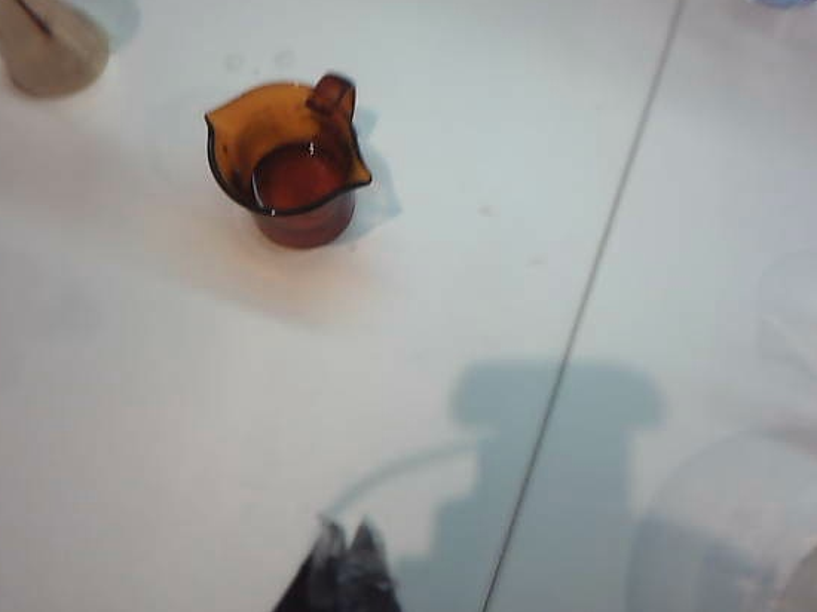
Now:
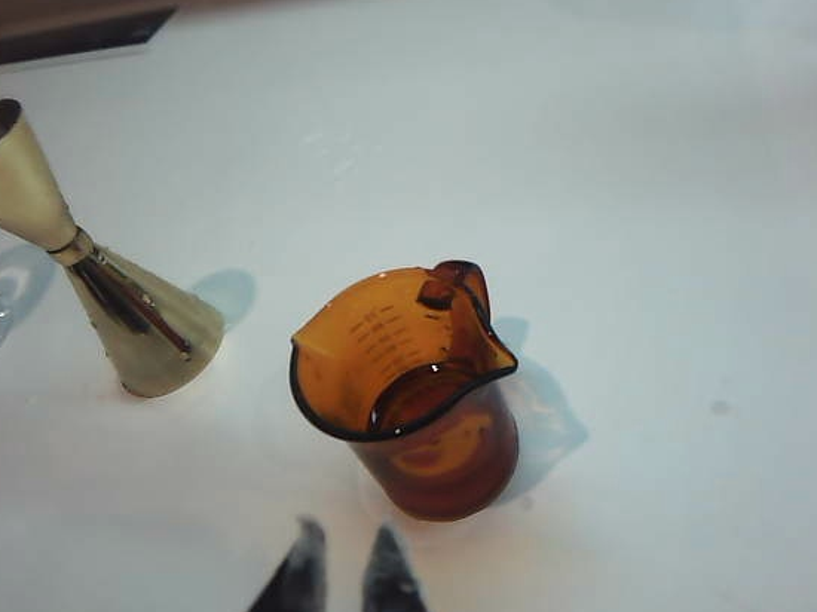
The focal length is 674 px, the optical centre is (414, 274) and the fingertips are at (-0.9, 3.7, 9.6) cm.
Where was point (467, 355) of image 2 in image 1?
[332, 149]
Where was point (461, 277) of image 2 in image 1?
[339, 98]
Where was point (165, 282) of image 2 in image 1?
[61, 2]
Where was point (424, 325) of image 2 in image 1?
[305, 120]
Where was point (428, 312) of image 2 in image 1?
[310, 113]
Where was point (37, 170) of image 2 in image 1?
out of view
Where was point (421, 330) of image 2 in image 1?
[302, 122]
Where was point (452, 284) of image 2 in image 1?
[334, 103]
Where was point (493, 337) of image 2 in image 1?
[356, 150]
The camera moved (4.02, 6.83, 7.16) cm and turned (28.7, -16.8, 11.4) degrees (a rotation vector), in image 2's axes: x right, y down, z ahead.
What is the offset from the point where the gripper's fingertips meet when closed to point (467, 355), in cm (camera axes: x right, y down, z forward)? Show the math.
Same point in image 1: (332, 149)
Lens distortion: small
With the camera's turn undone = (332, 149) rotated by (-28.7, 16.8, -11.4) degrees = (546, 495)
Disparity in y = 495 − 355 = 140 px
Pixels from centre = 495 − 274 = 221 px
Depth = (focal length × move down − pixels from centre × move ahead) / disparity = (674 × 6.83 − 221 × 7.16) / 140 = (4603.42 − 1582.36) / 140 = 3021.06 / 140 = 21.6 cm
Right of the camera = (x − centre x) × depth / focal length = (467 − 414) × 21.6 / 674 = 1.7 cm
Down from the camera = (y − centre y) × depth / focal length = (355 − 274) × 21.6 / 674 = 2.6 cm
From the fingertips = (right, down, depth) − fingertips = (1.7, 2.6, 21.6) − (-0.9, 3.7, 9.6) = (2.6, -1.1, 12.0) cm
Would the fingertips close on that exact spot? no
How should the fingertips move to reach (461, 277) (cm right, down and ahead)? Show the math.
Same point in image 1: (339, 98)
Lens distortion: small
With the camera's turn undone = (339, 98) rotated by (-28.7, 16.8, -11.4) degrees = (542, 441)
Disparity in y = 441 − 277 = 164 px
Pixels from centre = 441 − 274 = 167 px
Depth = (focal length × move down − pixels from centre × move ahead) / disparity = (674 × 6.83 − 167 × 7.16) / 164 = (4603.42 − 1195.72) / 164 = 3407.7 / 164 = 20.8 cm
Right of the camera = (x − centre x) × depth / focal length = (461 − 414) × 20.8 / 674 = 1.5 cm
Down from the camera = (y − centre y) × depth / focal length = (277 − 274) × 20.8 / 674 = 0.1 cm
From the fingertips = (right, down, depth) − fingertips = (1.5, 0.1, 20.8) − (-0.9, 3.7, 9.6) = (2.4, -3.6, 11.2) cm
Would the fingertips close on that exact spot? no
